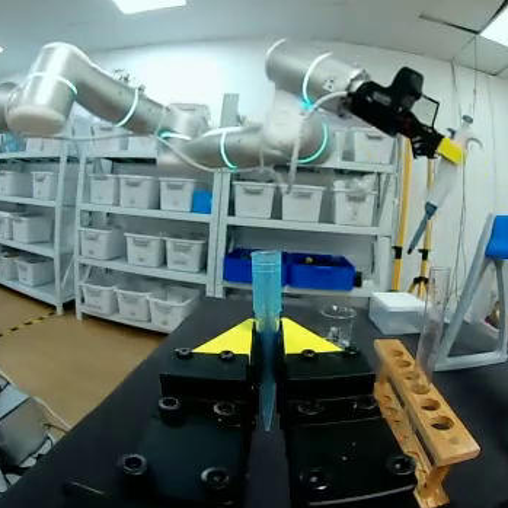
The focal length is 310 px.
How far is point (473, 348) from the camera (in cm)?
47.2
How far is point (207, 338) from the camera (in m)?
0.546
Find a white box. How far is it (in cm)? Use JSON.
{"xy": [252, 194], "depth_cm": 202.2}
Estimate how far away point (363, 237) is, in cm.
246.4
